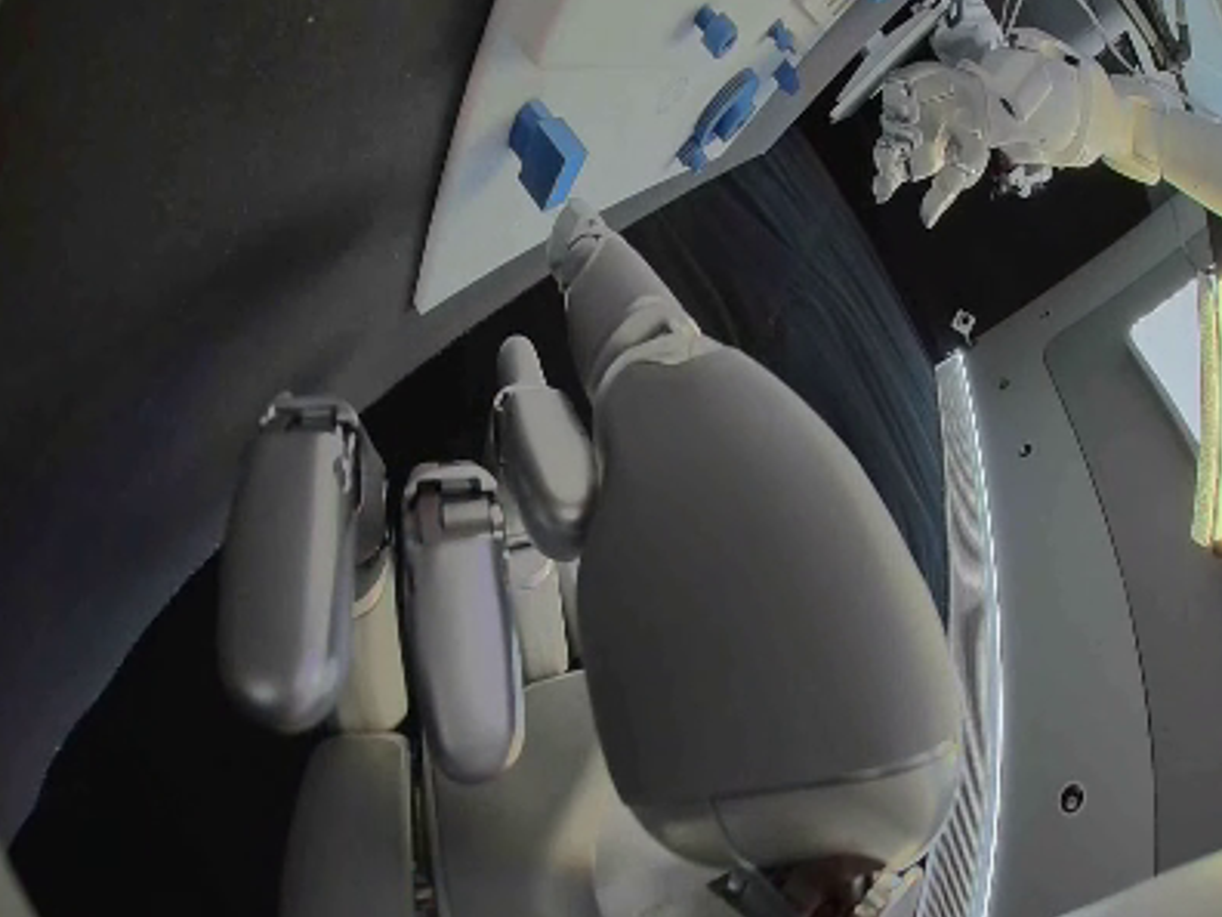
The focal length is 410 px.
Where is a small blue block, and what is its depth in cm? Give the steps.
Location: (550, 152)
Edges: (519, 177), (569, 127)
Apparent size = sqrt((569 - 519)^2 + (177 - 127)^2) = 71 px
Real size: about 2.2 cm
Depth = focal length * real size / apparent size = 410 * 2.2 / 71 = 12.7 cm
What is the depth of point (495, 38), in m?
0.090
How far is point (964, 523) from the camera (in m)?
1.654
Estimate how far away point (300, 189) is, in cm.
8.0
